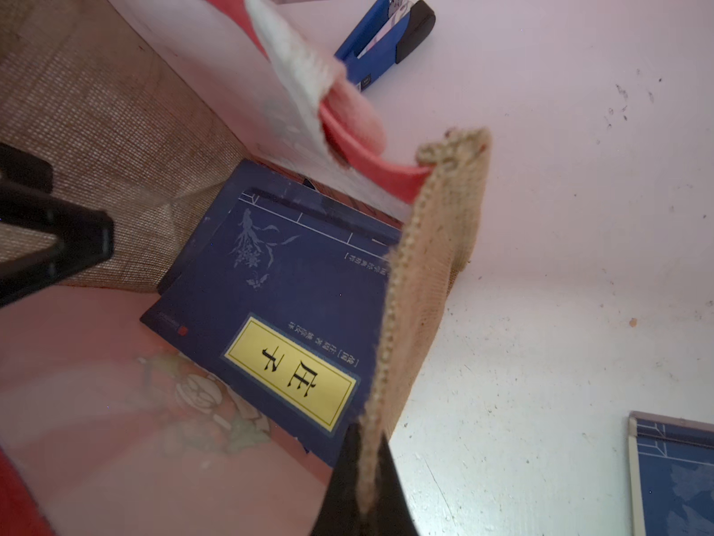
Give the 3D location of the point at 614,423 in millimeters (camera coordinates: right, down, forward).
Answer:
(218, 122, 246)

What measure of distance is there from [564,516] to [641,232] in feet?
0.80

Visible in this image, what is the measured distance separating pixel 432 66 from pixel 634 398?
378 millimetres

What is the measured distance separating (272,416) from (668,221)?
381 mm

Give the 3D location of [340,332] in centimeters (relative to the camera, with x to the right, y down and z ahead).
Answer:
(-1.1, 4.1, 20.9)

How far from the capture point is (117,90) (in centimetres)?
18.8

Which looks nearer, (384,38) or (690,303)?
(690,303)

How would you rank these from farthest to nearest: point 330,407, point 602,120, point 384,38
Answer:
point 384,38
point 602,120
point 330,407

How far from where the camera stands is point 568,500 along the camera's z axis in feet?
0.79

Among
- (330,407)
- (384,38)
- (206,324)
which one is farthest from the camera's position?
(384,38)

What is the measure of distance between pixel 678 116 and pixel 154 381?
51.7 cm

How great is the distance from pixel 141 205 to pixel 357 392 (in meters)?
0.20

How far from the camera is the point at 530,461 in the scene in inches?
9.90

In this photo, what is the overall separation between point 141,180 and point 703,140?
19.96 inches

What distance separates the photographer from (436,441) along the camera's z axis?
0.882ft

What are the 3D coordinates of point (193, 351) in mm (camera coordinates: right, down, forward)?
(-120, 58, 227)

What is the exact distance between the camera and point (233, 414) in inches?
8.74

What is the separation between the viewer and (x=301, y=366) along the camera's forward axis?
0.680 feet

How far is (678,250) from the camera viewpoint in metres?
0.27

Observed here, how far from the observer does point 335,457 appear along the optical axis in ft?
0.60

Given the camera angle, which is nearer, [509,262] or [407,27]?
[509,262]

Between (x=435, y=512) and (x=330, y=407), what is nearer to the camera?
(x=330, y=407)

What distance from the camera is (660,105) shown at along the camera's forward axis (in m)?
0.30
